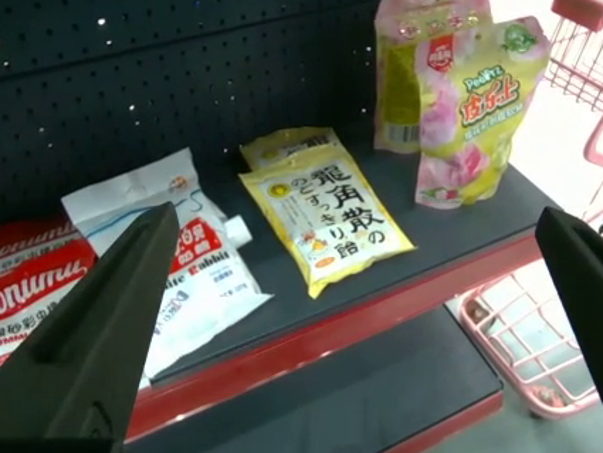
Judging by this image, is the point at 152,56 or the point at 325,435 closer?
the point at 152,56

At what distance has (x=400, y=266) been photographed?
1.672 feet

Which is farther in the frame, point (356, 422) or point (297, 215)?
point (356, 422)

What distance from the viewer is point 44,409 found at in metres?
0.070

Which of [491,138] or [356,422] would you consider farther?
[356,422]

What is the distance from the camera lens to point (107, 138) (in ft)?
1.855

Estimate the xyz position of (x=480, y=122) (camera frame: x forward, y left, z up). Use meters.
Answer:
(0.509, -0.196, 0.113)

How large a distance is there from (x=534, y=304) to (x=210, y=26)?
0.853 metres

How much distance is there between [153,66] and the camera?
0.534 meters

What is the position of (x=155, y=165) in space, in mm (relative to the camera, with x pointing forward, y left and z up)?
(531, 164, 67)

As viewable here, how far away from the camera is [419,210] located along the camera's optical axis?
56.6 cm

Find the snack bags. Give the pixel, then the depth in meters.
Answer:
[327, 212], 0.530 meters

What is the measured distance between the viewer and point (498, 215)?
56.2 centimetres

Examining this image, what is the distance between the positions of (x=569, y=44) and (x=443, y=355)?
54.5 cm

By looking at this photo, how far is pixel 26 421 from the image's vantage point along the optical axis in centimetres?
6.8

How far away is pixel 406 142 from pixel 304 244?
22.8cm

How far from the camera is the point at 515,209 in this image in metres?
0.568

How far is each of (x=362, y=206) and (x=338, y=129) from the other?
175 millimetres
